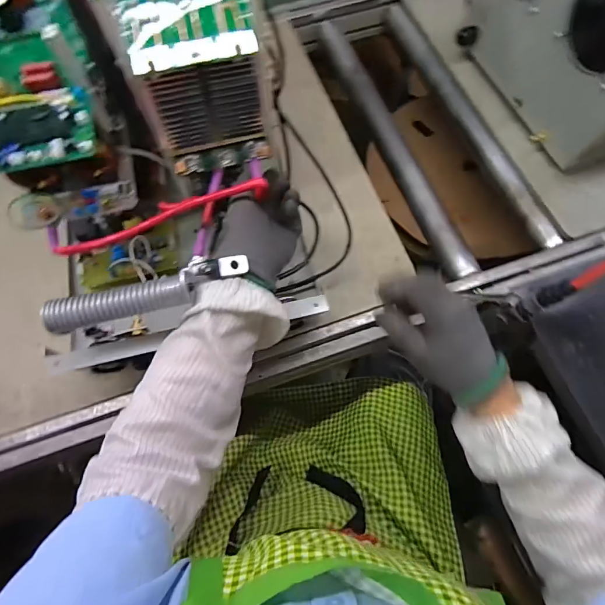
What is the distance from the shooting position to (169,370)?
0.370 m

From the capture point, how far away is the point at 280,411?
668mm

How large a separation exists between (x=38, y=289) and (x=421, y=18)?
82.8cm

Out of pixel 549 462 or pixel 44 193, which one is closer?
pixel 549 462

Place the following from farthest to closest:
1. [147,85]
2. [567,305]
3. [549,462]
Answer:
[567,305] → [147,85] → [549,462]

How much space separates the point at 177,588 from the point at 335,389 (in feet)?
1.448

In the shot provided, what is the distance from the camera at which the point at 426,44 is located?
2.438 feet

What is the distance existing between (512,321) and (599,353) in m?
0.120

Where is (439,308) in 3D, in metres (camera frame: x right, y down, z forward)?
(0.124, 0.006, 0.358)

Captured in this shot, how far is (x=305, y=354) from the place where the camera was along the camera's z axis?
525mm

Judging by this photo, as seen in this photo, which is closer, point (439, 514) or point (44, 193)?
point (44, 193)

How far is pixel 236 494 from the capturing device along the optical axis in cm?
57.7

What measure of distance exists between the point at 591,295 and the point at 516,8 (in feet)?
1.401

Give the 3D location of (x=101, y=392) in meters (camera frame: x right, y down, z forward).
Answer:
(-0.258, 0.115, 0.510)

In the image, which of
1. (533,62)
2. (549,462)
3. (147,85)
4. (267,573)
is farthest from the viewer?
(533,62)

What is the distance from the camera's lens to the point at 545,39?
1.798ft

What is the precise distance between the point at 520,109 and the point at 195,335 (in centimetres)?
61.3

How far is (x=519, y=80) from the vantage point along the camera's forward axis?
2.022 feet

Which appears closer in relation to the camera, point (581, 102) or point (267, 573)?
point (267, 573)

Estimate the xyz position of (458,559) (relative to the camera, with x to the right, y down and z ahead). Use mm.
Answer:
(201, 331, 511)

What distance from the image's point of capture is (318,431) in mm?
650

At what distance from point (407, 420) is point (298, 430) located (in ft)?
0.595

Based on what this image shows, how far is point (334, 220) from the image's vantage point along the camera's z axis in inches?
22.86
